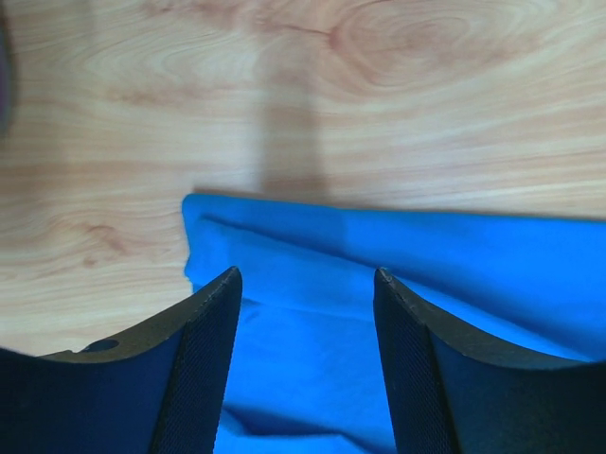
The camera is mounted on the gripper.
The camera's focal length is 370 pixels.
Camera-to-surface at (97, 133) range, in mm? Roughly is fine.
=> 188 millimeters, roughly.
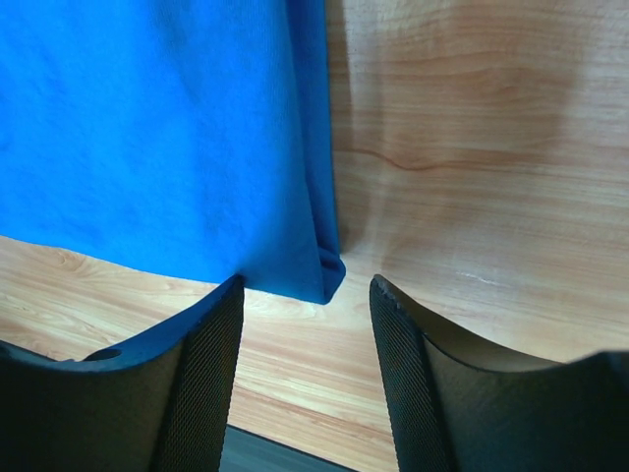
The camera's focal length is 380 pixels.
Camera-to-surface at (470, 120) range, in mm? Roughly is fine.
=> 107 millimeters, roughly.
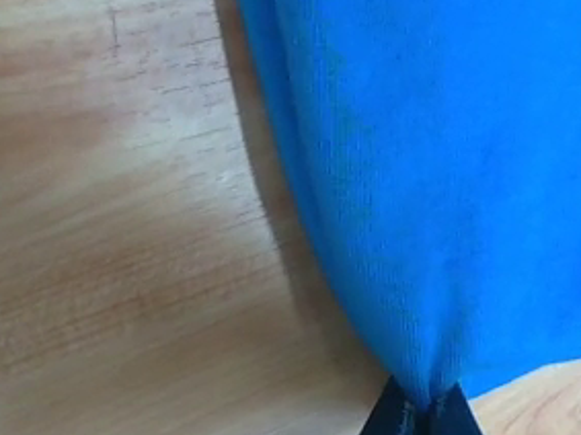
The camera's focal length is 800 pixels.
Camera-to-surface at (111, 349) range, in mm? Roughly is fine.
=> 124 millimeters, roughly.
